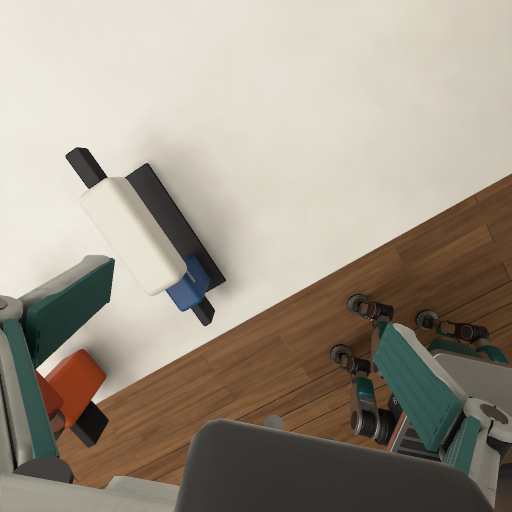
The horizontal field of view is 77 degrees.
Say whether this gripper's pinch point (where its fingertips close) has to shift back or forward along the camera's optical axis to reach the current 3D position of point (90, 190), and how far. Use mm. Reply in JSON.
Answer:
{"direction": "forward", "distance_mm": 192}

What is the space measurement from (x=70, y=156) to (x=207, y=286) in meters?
0.239

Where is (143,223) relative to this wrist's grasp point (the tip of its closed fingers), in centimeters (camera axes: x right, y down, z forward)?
(-12.7, -6.7, 20.3)

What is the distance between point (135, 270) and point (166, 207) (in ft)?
0.434

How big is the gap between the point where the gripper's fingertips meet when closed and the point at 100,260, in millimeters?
77

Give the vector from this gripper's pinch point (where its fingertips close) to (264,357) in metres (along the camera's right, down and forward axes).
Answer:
(0.043, 0.452, 1.358)

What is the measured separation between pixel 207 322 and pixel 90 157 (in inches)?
9.97

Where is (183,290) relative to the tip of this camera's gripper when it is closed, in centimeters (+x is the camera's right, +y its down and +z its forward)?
(-9.3, 1.7, 25.7)

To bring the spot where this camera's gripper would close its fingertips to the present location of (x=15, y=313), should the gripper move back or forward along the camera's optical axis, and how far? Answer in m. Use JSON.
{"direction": "back", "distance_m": 0.069}

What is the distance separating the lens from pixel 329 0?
0.414 m

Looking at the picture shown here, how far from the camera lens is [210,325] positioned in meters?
0.541

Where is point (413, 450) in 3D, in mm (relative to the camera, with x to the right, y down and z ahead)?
(479, 591, 981)

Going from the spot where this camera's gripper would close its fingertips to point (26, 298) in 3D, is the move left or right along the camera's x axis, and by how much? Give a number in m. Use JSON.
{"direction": "left", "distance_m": 0.076}

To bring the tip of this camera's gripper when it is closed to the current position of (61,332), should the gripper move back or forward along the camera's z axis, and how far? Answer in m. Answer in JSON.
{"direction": "back", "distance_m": 0.047}

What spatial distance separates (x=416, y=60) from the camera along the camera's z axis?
43.3cm

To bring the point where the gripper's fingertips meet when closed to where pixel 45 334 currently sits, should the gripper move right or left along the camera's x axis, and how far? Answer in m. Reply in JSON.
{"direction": "left", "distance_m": 0.071}

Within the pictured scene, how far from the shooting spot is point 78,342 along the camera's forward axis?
550mm

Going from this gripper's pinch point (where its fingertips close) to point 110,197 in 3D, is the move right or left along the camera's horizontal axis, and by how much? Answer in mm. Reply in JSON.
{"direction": "left", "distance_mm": 160}

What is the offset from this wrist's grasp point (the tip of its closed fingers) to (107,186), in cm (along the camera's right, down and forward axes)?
(-16.2, -10.6, 18.8)

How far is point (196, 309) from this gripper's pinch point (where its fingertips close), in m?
0.290
